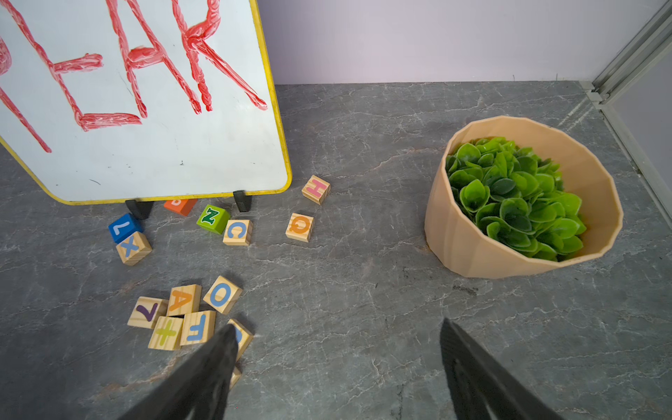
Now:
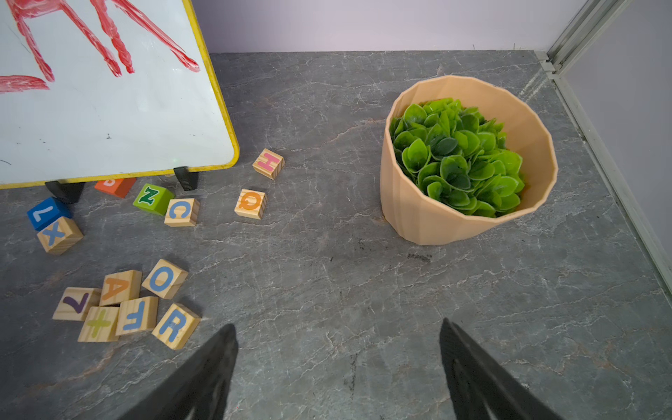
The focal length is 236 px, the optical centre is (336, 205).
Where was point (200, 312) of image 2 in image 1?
[252, 329]
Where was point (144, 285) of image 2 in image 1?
[205, 299]
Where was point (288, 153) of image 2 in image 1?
[333, 179]
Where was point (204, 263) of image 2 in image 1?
[256, 281]
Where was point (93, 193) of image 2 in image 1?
[161, 211]
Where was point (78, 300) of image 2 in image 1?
[148, 309]
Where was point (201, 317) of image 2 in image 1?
[254, 334]
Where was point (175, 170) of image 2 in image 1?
[234, 193]
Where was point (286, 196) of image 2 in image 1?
[332, 220]
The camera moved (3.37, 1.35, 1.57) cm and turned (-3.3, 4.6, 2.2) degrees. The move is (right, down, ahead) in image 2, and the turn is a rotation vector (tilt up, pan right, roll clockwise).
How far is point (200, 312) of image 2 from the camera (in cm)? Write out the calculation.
Match in image 1: (252, 329)
Lens distortion: small, but non-square pixels can throw off triangulation
Depth ≈ 25.2 cm
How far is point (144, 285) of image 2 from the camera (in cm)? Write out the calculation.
Match in image 1: (205, 299)
Lens distortion: small
Corrected for the turn = (205, 299) rotated by (3.3, -4.6, -2.2) degrees = (186, 293)
Parallax in x = 186 - 144 = 42 px
Pixels from centre = 186 - 336 = -150 px
Depth = (focal length × move right - pixels from centre × move ahead) / parallax = (236 × 3.37 - (-150) × 1.57) / 42 = (795.32 - (-235.5)) / 42 = 1030.82 / 42 = 24.5 cm
